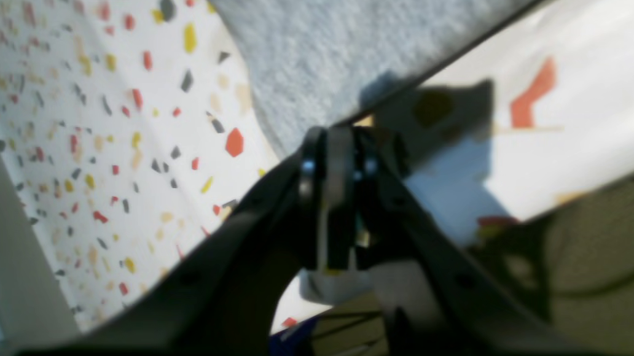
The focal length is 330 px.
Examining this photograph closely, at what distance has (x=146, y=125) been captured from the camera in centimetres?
20.6

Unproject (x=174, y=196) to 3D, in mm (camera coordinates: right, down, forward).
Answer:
(-84, 11, 203)

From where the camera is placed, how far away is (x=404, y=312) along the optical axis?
3.06 inches

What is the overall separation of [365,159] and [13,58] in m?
0.36

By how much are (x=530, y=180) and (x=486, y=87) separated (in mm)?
31

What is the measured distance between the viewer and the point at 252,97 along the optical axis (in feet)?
0.51

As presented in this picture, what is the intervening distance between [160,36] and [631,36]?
19.9 cm

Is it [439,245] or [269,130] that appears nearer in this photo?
[439,245]

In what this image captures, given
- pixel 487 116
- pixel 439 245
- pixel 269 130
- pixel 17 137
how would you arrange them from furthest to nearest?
1. pixel 17 137
2. pixel 269 130
3. pixel 487 116
4. pixel 439 245

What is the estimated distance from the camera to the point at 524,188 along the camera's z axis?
99mm

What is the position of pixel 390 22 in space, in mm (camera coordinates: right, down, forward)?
(25, -53, 112)

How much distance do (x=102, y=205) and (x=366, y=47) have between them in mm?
233

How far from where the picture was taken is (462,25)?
10.0 centimetres

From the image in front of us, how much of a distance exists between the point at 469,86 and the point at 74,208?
311 mm

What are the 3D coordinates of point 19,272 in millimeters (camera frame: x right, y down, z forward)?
(-343, 109, 401)

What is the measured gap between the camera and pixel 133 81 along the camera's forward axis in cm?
20.4

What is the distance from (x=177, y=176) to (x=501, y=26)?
0.572 ft

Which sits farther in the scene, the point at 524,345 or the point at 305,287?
the point at 305,287

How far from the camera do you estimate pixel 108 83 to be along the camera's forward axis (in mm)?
221

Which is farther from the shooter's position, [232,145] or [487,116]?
[232,145]

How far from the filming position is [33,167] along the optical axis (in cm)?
31.7

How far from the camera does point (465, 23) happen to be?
9.9cm

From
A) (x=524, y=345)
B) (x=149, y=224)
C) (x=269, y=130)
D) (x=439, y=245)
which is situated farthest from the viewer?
(x=149, y=224)
